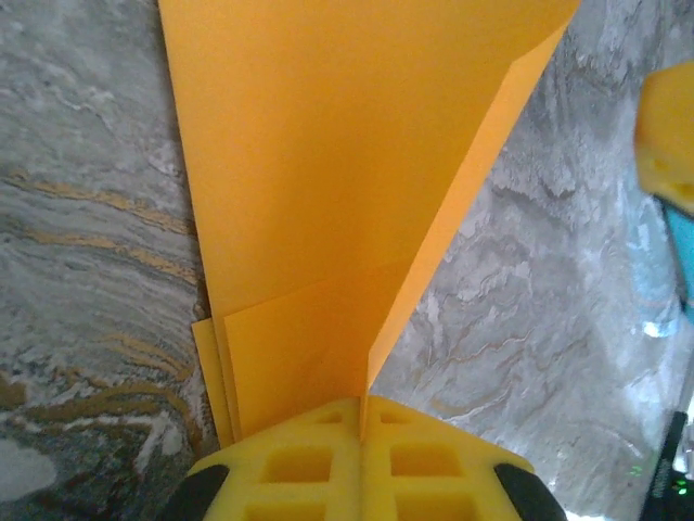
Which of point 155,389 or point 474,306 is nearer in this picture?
point 155,389

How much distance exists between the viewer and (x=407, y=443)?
0.070 m

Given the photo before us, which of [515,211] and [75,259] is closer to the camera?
[75,259]

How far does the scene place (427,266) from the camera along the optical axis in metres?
0.118

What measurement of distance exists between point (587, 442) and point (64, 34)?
27.0 cm

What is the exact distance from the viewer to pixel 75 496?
0.062m

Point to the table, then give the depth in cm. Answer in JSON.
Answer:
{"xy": [87, 163], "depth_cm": 6.2}

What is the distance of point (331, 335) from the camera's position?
92 mm

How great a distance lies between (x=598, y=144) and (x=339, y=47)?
189mm

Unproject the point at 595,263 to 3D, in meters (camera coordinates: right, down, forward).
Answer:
(0.130, 0.001, 0.226)

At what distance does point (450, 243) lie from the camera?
0.129 metres

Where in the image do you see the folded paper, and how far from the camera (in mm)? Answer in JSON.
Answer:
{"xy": [315, 185], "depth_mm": 88}

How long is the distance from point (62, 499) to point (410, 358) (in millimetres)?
81

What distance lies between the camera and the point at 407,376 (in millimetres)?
117

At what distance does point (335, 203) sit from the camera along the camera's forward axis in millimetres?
91

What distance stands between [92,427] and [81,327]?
0.60 inches

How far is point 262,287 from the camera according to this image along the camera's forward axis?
0.082 metres

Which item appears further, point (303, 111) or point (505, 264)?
point (505, 264)

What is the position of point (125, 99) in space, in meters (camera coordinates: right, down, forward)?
(-0.035, -0.025, 0.065)
